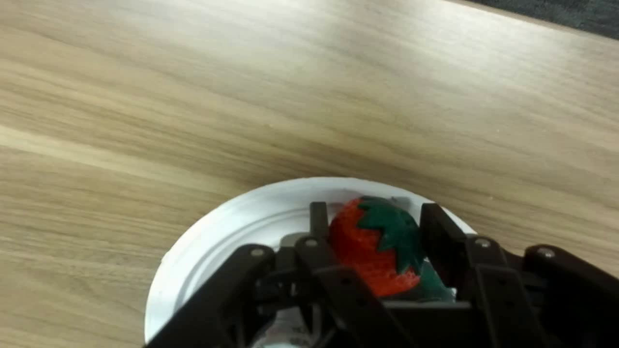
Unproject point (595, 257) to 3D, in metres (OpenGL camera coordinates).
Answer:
(0.171, -0.049, -0.213)

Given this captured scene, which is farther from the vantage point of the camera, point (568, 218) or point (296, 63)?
point (568, 218)

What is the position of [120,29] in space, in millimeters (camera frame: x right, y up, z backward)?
(-98, 75, -182)

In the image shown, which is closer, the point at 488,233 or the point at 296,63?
the point at 296,63

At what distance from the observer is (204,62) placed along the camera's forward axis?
0.186m

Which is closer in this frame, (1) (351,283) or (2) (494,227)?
(1) (351,283)

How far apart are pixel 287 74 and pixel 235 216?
0.263 ft

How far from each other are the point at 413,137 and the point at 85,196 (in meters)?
0.191

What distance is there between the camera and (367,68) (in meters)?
0.186

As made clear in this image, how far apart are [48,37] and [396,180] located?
200 millimetres

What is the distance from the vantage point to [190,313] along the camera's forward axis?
90 millimetres

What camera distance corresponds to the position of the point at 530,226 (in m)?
0.208

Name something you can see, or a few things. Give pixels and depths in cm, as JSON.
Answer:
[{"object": "green-topped red fruit", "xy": [358, 246], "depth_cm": 14.6}]

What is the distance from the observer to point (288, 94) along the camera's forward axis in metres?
0.190

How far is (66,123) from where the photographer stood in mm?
195

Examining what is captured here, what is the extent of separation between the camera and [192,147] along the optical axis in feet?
0.650

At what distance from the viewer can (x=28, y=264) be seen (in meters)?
0.219

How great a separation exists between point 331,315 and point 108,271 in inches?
7.39
